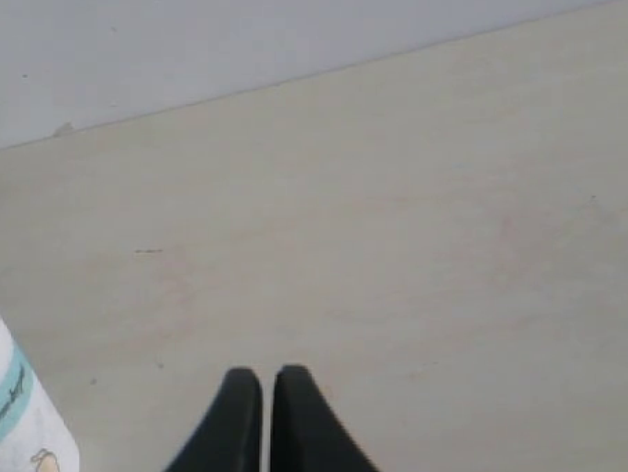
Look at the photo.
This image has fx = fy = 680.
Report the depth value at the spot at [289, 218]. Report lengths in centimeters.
47.9 cm
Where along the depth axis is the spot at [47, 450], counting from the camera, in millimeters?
307 mm
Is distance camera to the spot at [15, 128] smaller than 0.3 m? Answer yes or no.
no
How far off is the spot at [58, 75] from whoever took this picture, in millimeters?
648 mm
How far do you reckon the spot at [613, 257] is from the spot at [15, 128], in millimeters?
560 mm
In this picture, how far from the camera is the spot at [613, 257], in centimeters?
38.5 cm
